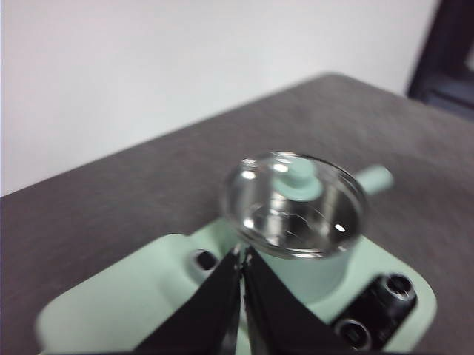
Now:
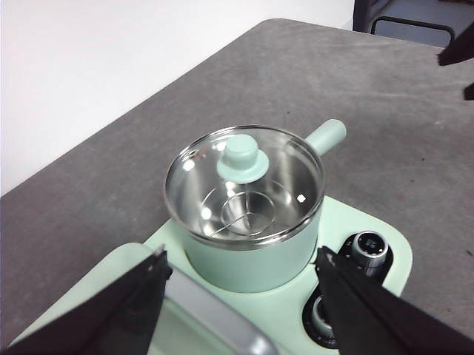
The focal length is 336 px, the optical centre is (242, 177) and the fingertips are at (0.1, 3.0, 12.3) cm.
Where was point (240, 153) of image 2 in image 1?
[300, 173]
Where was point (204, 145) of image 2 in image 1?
[264, 161]
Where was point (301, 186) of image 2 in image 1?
[342, 219]
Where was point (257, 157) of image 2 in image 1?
[312, 182]
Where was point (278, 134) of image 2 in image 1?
[332, 168]
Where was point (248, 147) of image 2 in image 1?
[308, 170]
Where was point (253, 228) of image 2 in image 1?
[288, 247]
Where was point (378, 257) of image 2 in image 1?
[405, 300]
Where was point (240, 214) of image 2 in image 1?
[277, 232]
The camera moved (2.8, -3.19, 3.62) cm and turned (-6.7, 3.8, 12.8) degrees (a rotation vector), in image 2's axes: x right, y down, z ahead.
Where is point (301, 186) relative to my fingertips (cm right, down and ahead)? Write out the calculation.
Match in image 1: (342, 219)
Lens distortion: small
With the camera's turn undone = (342, 219) rotated by (6.7, -3.8, -12.8) degrees = (320, 159)
Parallax in y = 159 - 186 = -27 px
Pixels from centre = 159 - 177 = -18 px
Depth = (focal length * move down - pixels from centre * move ahead) / parallax = (336 * (-3.19) - (-18) * 3.62) / (-27) = (-1071.84 - (-65.16)) / (-27) = -1006.68 / (-27) = 37.3 cm
Right of the camera = (x - centre x) * depth / focal length = (301 - 242) * 37.3 / 336 = 6.5 cm
Down from the camera = (y - centre y) * depth / focal length = (186 - 177) * 37.3 / 336 = 1.0 cm
Offset = (right, down, depth) - fingertips = (6.5, 1.0, 37.3) - (0.1, 3.0, 12.3) = (6.4, -2.0, 25.0) cm
Would the fingertips close on that exact spot? no
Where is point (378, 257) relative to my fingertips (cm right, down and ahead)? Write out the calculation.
Match in image 1: (405, 300)
Lens distortion: small
With the camera's turn undone = (405, 300) rotated by (6.7, -3.8, -12.8) degrees = (392, 220)
Parallax in y = 220 - 257 = -37 px
Pixels from centre = 220 - 177 = 43 px
Depth = (focal length * move down - pixels from centre * move ahead) / parallax = (336 * (-3.19) - 43 * 3.62) / (-37) = (-1071.84 - 155.66) / (-37) = -1227.5 / (-37) = 33.2 cm
Right of the camera = (x - centre x) * depth / focal length = (378 - 242) * 33.2 / 336 = 13.4 cm
Down from the camera = (y - centre y) * depth / focal length = (257 - 177) * 33.2 / 336 = 7.9 cm
Offset = (right, down, depth) - fingertips = (13.4, 7.9, 33.2) - (0.1, 3.0, 12.3) = (13.3, 4.9, 20.9) cm
Would the fingertips close on that exact spot? no
